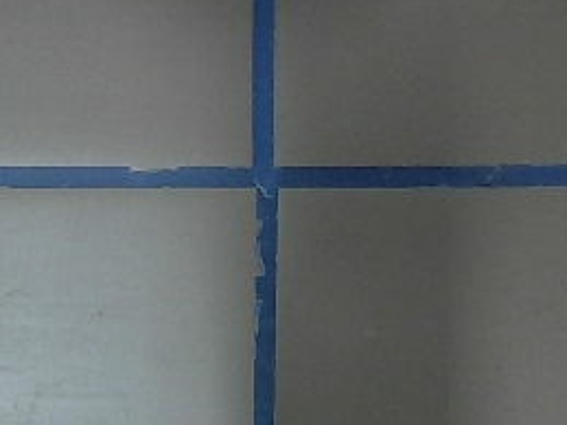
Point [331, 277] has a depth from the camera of 19.0 in.
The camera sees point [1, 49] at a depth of 18.2 in.
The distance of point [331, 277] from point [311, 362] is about 1.7 in.
